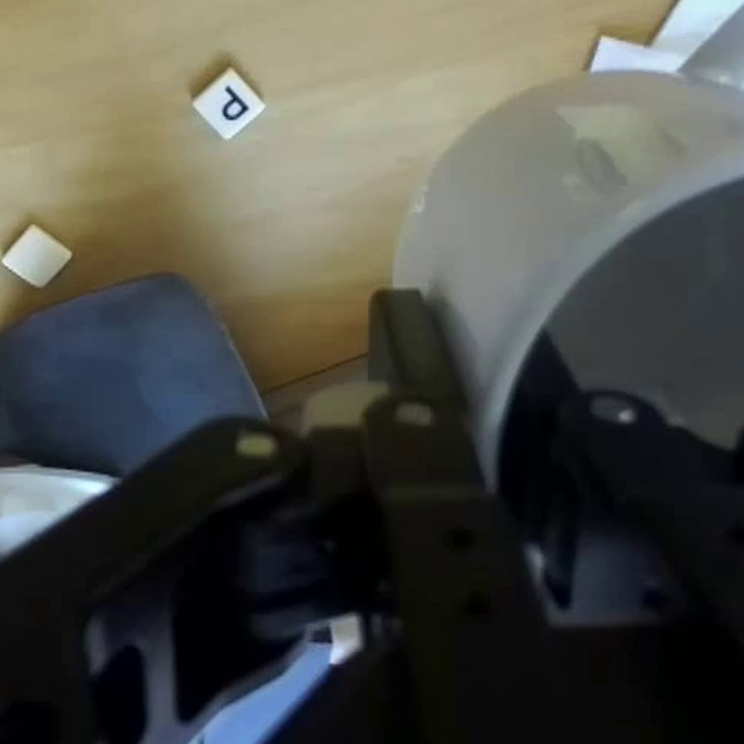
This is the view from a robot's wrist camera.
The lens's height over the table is 37.6 cm.
